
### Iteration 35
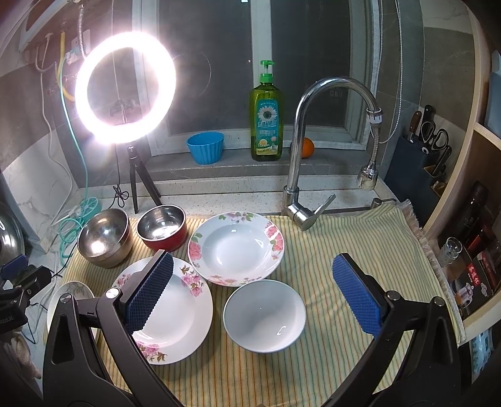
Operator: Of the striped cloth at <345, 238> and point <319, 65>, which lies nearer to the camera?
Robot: The striped cloth at <345, 238>
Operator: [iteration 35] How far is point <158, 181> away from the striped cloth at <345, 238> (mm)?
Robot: 544 millimetres
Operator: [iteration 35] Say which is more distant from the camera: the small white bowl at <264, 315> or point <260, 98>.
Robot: Point <260, 98>

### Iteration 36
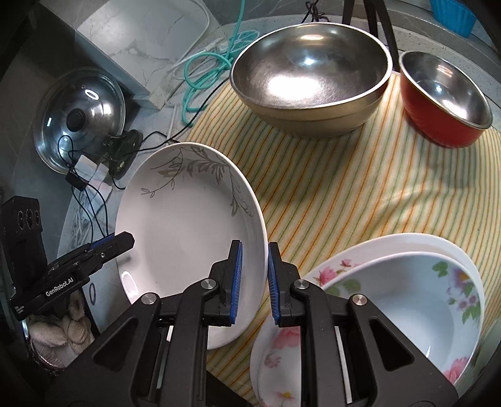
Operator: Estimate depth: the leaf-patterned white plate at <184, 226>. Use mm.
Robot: 170 millimetres
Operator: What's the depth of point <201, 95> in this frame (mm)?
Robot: 344 millimetres
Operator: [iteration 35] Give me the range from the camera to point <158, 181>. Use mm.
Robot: 561 millimetres
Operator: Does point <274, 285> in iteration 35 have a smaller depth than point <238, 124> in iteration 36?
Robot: No
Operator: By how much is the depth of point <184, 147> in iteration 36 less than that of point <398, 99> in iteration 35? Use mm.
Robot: 241 millimetres
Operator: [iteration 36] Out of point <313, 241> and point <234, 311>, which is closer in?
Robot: Point <234, 311>
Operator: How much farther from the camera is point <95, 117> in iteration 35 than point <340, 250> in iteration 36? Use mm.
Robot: 181 millimetres
